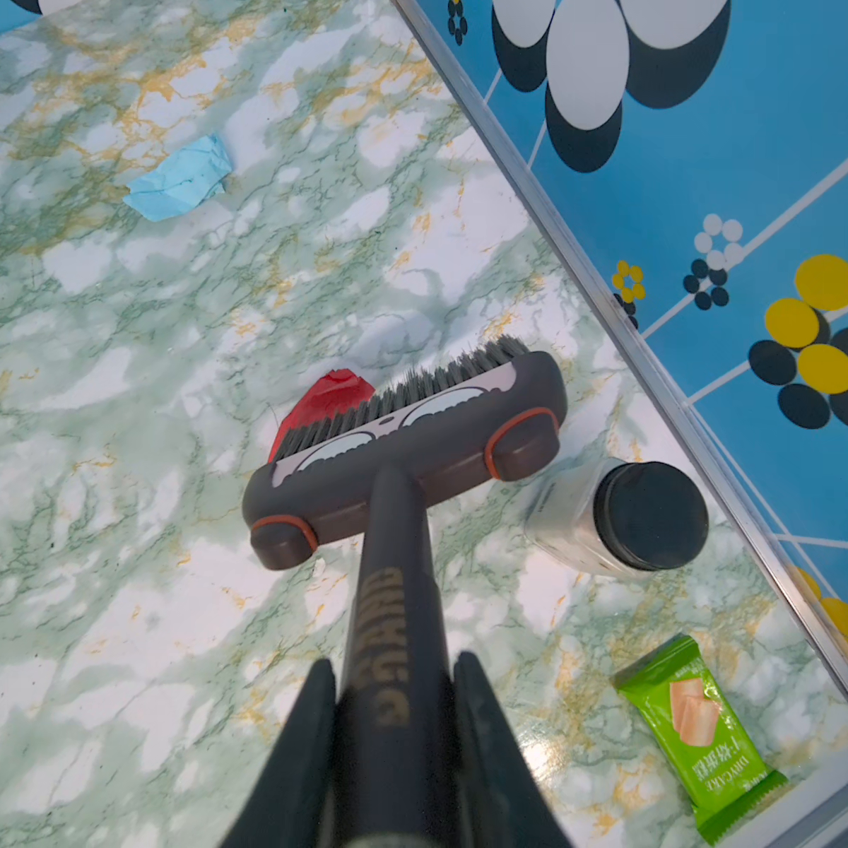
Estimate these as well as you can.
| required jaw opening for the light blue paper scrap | 3.9cm |
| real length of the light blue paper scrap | 7.6cm |
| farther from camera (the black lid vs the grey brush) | the black lid |
